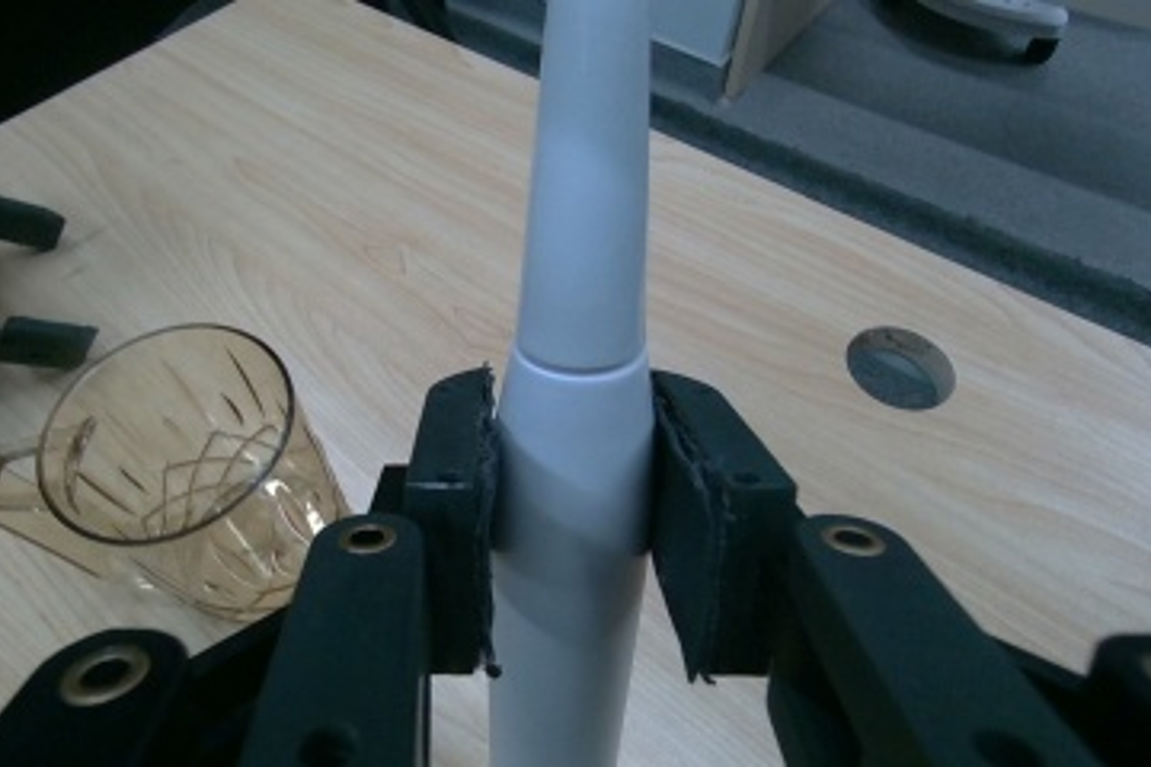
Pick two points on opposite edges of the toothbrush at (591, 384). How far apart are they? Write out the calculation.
Actual size ≈ 1.8 cm
Opposite edges: (502, 381), (649, 386)
Size in pixels = √((649 − 502)² + (386 − 381)²) = 147 px
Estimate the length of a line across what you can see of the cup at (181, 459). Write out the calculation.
Actual size ≈ 7.7 cm
Opposite edges: (131, 560), (244, 334)
Size in pixels = √((244 − 131)² + (560 − 334)²) = 253 px
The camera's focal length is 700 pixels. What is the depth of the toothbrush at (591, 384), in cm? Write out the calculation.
Distance = focal length × actual size / size in pixels = 700 × 1.8 / 147 = 8.6 cm
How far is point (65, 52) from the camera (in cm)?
130.2
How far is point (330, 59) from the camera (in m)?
0.493
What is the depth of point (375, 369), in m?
0.339
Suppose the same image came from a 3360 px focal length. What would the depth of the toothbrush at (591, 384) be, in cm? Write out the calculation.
Distance = focal length × actual size / size in pixels = 3360 × 1.8 / 147 = 41.1 cm
